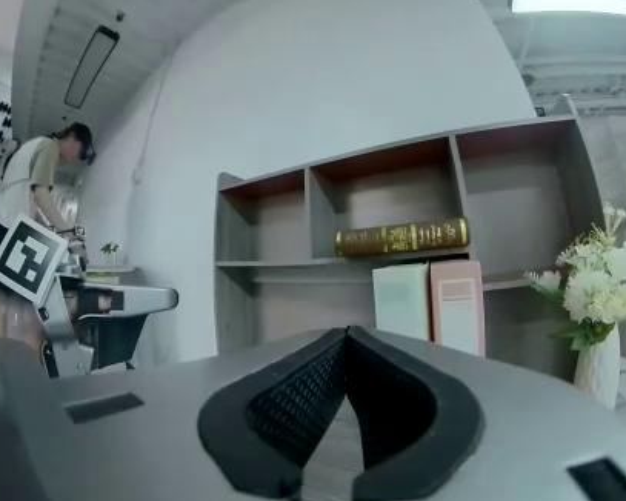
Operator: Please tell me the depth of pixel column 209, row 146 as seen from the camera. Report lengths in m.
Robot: 0.930 m
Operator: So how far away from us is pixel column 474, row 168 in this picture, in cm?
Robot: 42.4 cm
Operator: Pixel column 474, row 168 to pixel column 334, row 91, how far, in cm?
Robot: 48.4 cm
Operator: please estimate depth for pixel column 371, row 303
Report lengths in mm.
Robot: 545 mm
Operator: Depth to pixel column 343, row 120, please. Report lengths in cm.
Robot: 60.4 cm
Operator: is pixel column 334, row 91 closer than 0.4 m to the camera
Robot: no
